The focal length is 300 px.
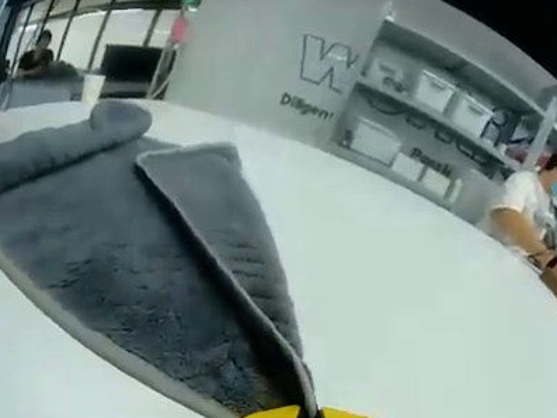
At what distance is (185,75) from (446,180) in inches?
100.36

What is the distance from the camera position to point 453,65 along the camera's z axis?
1954 millimetres

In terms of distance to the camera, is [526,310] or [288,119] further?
[288,119]

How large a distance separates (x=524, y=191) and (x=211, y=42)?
2746mm

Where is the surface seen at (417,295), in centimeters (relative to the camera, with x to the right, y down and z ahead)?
(13.4, 7.9, 25.5)

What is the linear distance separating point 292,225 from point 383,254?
0.112 m

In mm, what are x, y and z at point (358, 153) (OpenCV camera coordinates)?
(601, -442, 2212)

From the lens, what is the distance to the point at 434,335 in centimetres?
19.9

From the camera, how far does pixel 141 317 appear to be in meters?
0.123

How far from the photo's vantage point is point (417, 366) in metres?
0.158

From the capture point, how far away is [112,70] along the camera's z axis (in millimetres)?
3055

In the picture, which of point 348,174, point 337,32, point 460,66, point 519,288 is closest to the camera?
point 519,288

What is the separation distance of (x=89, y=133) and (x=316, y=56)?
261.2 centimetres

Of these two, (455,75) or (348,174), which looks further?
(455,75)

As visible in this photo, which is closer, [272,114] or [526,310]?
[526,310]

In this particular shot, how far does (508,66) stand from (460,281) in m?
3.039

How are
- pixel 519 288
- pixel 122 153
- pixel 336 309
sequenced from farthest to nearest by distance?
pixel 519 288, pixel 122 153, pixel 336 309

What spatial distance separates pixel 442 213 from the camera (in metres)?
0.856

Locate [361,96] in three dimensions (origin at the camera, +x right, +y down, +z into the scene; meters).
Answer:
(0.712, -1.052, 2.490)

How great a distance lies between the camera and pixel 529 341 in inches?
9.79

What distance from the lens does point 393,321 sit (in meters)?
0.200

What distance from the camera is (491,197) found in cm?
139.8

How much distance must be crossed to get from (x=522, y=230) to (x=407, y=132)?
5.627 ft
